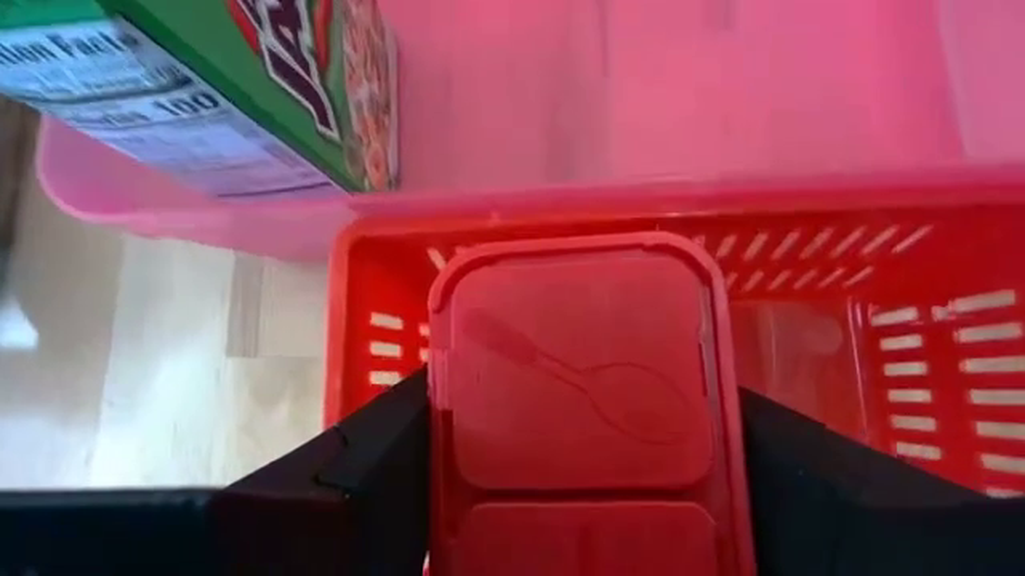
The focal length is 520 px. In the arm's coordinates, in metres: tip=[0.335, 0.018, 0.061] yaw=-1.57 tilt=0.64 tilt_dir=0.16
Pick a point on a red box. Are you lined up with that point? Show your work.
Red box: pixel (578, 368)
Going straight down, the gripper lands at: (564, 383)
Offset right in the picture ≈ 0.003 m
Offset up in the picture ≈ -0.001 m
Picture right, in the arm's axes = (cos(yaw), sin(yaw)) = (cos(-1.57), sin(-1.57)) = (0.001, -1.000)
Picture up, in the arm's axes = (-sin(yaw), cos(yaw)) = (1.000, 0.001)
Move = offset right * picture right + offset up * picture up = 0.003 * (0.001, -1.000) + (-0.001) * (1.000, 0.001) = (-0.001, -0.003) m
New position = tip + move = (0.335, 0.018) + (-0.001, -0.003) = (0.334, 0.015) m
Distance to move = sqrt((-0.001)^2 + (-0.003)^2) = 0.003 m
Lined up (within 0.02 m)? 0.003 < 0.02, so yes
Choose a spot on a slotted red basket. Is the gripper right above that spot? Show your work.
Slotted red basket: pixel (897, 320)
Going straight down, the gripper lands at: (564, 383)
Offset right in the picture ≈ 0.088 m
Offset up in the picture ≈ 0.019 m
Picture right, in the arm's axes = (cos(yaw), sin(yaw)) = (cos(-1.57), sin(-1.57)) = (0.001, -1.000)
Picture up, in the arm's axes = (-sin(yaw), cos(yaw)) = (1.000, 0.001)
Move = offset right * picture right + offset up * picture up = 0.088 * (0.001, -1.000) + 0.019 * (1.000, 0.001) = (0.019, -0.088) m
New position = tip + move = (0.335, 0.018) + (0.019, -0.088) = (0.354, -0.070) m
Distance to move = sqrt(0.019^2 + (-0.088)^2) = 0.090 m
Lined up (within 0.02 m)? 0.090 >= 0.02, so no
